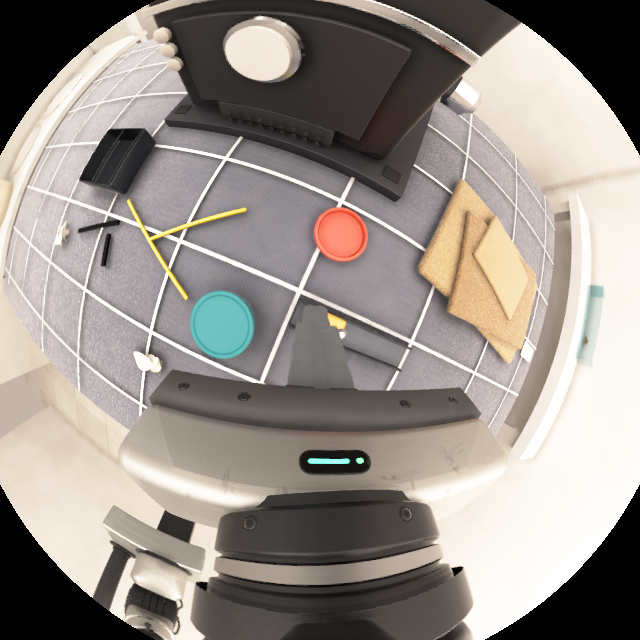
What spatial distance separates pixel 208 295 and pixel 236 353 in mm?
78

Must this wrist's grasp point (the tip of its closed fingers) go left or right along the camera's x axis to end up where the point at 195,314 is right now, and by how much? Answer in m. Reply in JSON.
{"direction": "left", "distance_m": 0.148}

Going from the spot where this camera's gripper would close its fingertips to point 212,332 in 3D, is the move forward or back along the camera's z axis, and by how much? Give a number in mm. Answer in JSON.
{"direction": "forward", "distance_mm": 35}

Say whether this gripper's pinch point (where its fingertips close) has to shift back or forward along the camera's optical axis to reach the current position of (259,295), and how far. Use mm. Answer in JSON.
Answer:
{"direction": "forward", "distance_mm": 90}

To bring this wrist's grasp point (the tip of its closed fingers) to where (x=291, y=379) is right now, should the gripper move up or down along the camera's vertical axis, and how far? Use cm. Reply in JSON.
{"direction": "down", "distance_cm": 3.0}

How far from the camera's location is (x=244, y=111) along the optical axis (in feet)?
0.66

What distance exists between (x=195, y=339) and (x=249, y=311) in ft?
0.26

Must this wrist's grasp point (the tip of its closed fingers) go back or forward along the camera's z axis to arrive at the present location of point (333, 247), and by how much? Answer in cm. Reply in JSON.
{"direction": "forward", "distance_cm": 8.8}

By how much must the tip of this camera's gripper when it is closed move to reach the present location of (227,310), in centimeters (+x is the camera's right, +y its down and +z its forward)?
(-10.5, -0.9, 3.5)

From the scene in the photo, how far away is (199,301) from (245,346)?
0.262ft

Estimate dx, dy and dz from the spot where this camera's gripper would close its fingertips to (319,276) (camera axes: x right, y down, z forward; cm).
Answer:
(0.5, -6.0, 9.8)

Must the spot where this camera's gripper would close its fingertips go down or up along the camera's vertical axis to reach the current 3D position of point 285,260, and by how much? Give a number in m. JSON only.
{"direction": "up", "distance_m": 0.082}

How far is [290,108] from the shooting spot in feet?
0.61

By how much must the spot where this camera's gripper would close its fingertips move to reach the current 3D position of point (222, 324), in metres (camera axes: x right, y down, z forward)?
(-0.113, 0.008, 0.036)

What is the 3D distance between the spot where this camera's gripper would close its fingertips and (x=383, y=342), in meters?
0.16

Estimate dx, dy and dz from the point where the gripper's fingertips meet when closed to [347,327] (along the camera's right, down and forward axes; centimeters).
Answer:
(4.6, 1.4, 10.6)

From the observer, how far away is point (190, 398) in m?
0.06

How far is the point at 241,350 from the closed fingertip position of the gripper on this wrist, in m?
0.11

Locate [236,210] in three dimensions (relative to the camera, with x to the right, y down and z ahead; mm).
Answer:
(-118, -155, 264)

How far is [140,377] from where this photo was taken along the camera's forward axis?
0.28 metres
